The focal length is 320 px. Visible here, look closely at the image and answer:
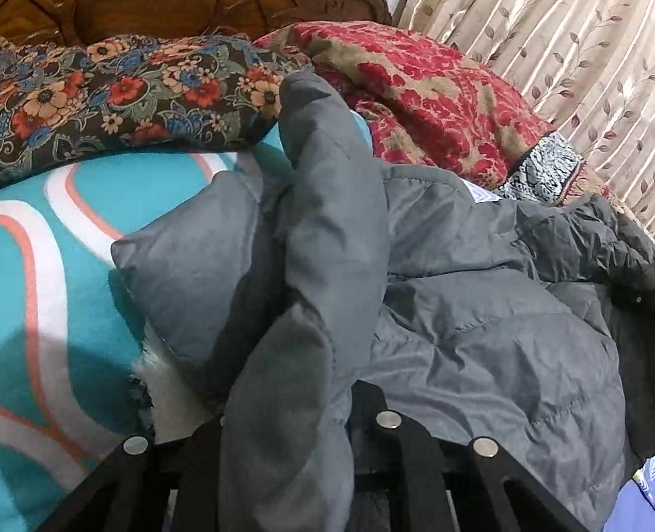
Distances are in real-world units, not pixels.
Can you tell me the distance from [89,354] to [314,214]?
10.2 cm

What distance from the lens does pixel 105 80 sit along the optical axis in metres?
0.13

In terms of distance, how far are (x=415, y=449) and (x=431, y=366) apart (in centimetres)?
7.9

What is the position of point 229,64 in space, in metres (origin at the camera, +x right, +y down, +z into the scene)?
(-0.056, -0.121, 0.155)

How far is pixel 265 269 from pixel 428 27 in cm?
113.6

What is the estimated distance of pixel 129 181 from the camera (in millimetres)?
131

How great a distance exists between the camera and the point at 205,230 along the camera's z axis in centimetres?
10.4

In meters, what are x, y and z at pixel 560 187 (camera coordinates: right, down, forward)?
(0.374, -0.131, 0.397)

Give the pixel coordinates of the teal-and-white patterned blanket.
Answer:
(1, 292)

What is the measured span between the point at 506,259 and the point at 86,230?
27.0 centimetres

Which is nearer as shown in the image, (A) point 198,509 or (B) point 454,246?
(A) point 198,509

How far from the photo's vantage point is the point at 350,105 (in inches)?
15.17

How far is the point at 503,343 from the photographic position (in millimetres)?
141

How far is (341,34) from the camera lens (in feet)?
1.17

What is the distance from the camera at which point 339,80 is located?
37.9 centimetres

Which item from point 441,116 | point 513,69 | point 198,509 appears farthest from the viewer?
point 513,69

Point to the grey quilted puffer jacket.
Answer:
(466, 323)

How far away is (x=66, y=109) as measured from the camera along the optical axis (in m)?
0.12

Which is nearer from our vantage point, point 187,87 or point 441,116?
point 187,87
